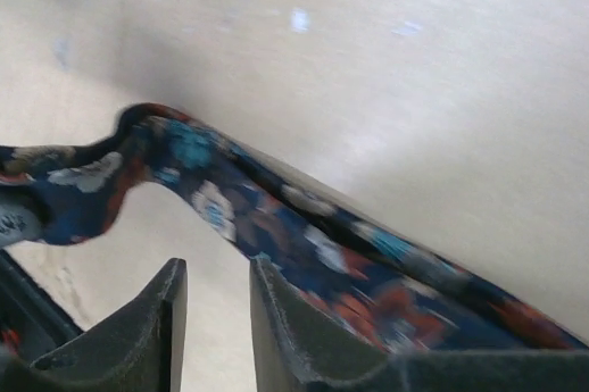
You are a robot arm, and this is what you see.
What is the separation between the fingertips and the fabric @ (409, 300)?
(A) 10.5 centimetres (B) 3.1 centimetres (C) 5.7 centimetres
(C)
